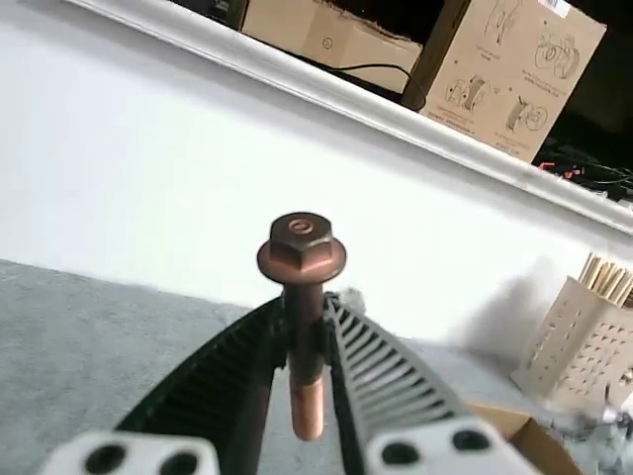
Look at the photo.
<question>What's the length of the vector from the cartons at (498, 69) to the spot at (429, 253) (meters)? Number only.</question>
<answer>0.217</answer>
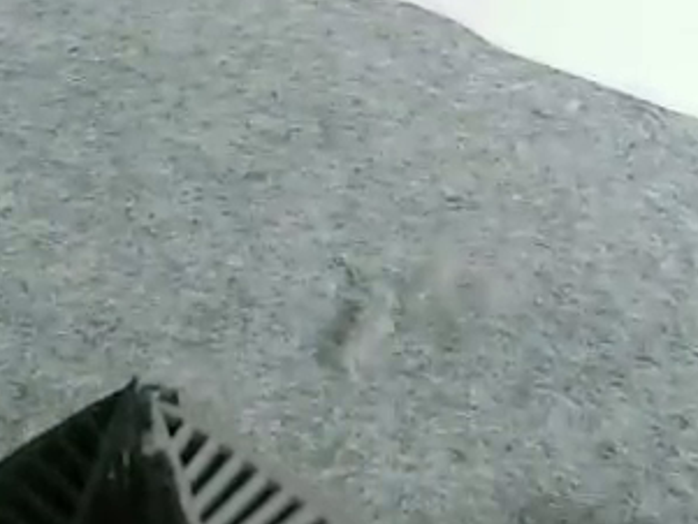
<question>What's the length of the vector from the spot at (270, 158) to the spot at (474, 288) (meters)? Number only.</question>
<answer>0.080</answer>
